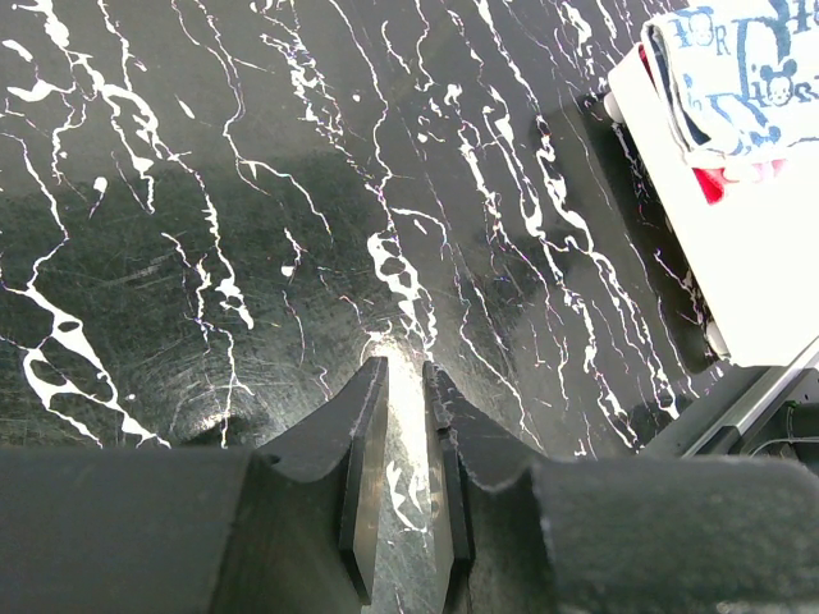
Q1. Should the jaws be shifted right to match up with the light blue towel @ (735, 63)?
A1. yes

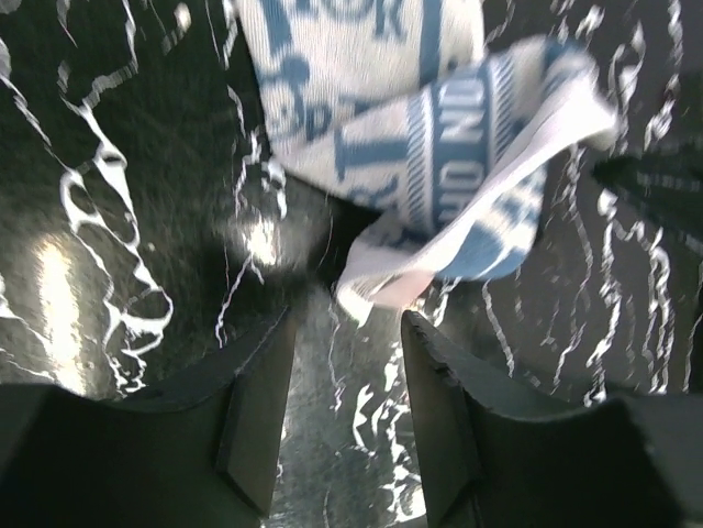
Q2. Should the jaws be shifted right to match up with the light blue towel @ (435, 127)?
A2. yes

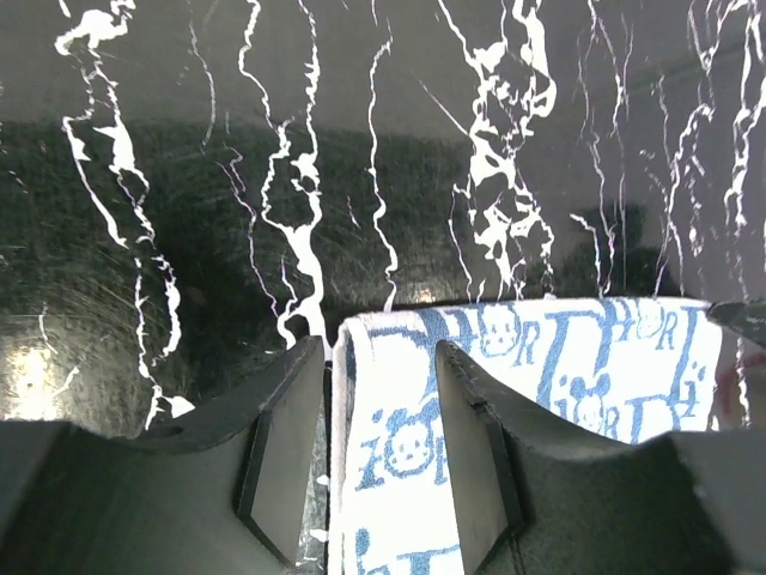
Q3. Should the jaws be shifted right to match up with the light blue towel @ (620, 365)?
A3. yes

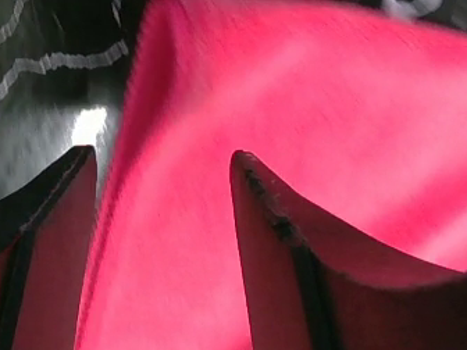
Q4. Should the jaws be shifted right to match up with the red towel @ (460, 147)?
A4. yes

